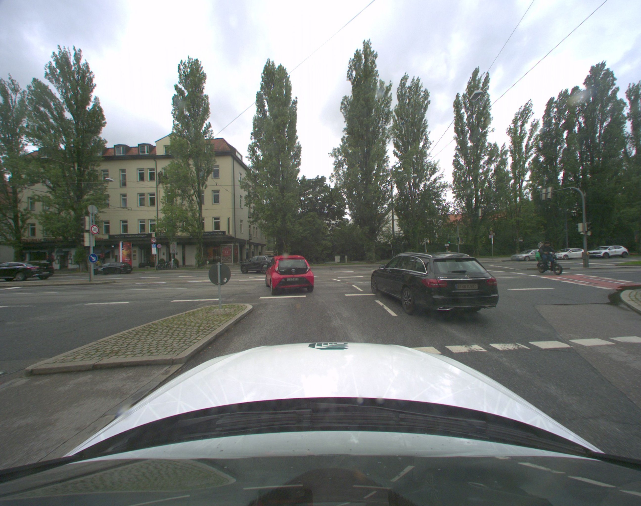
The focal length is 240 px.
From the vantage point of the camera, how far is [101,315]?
668cm

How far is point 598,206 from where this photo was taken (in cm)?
3889

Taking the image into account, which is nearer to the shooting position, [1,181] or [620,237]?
[1,181]

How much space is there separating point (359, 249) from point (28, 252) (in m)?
54.1

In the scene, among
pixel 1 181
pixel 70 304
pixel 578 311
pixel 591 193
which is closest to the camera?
pixel 578 311

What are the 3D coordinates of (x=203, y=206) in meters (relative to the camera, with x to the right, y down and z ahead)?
(-19.54, -7.20, 38.52)

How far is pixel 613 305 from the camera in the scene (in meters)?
6.04

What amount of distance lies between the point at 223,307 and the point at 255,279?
8.27 meters

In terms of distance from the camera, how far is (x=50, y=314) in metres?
7.02

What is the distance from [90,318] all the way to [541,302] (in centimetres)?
1219

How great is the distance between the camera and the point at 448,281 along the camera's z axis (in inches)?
184

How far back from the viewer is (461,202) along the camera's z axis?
134ft

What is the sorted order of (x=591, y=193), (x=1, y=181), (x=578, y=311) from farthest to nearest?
(x=591, y=193), (x=1, y=181), (x=578, y=311)

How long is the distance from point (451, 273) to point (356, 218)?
87.8ft

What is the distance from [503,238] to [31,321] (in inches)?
1991

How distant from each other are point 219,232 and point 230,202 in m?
5.12

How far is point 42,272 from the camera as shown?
19.9m

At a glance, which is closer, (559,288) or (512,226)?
(559,288)

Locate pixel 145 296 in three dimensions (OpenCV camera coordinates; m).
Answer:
(-7.28, 1.80, 9.74)

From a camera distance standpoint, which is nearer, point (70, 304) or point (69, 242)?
point (70, 304)

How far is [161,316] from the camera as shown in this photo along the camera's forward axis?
20.9 ft

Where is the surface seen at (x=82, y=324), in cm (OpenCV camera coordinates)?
(-587, 175, 581)

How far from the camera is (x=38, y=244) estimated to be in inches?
1508
